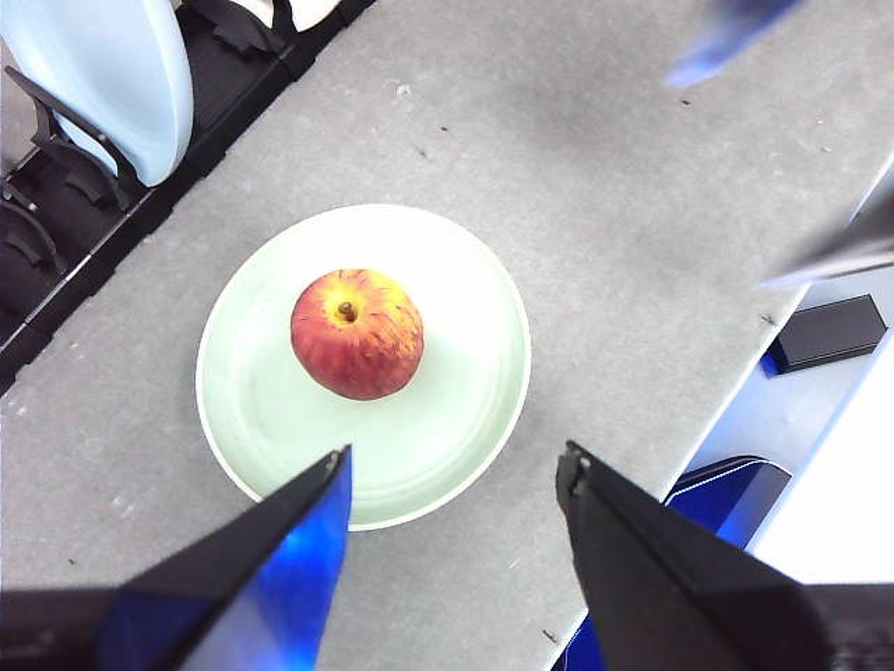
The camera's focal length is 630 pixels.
compared to the green plate at (x=447, y=434), the light blue plate at (x=104, y=77) is more to the left in this shot.
The green plate at (x=447, y=434), when compared with the black plate rack at (x=84, y=253) in the photo, sits on the right.
If the robot picked up the red apple at (x=356, y=332), it would carry it to the light blue plate at (x=104, y=77) by moving it to the left in the frame.
For the light blue plate at (x=104, y=77) versus the red apple at (x=356, y=332) in the camera frame, the vertical direction is up.
